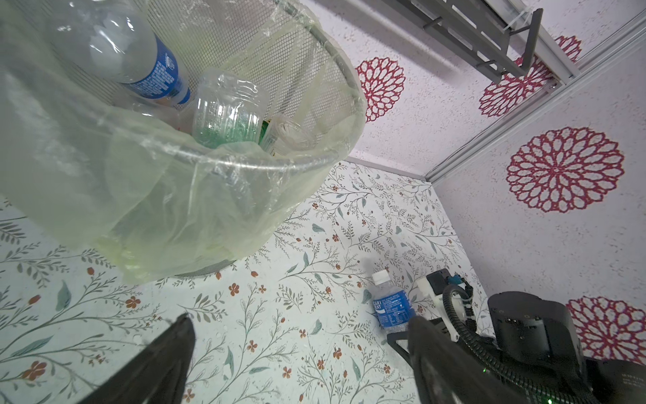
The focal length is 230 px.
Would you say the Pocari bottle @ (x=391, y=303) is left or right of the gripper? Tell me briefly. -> From what I can see, right.
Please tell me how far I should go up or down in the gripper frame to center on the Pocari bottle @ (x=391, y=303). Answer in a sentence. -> Move 24.4 cm down.
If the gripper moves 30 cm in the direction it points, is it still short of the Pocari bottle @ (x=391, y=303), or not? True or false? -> false
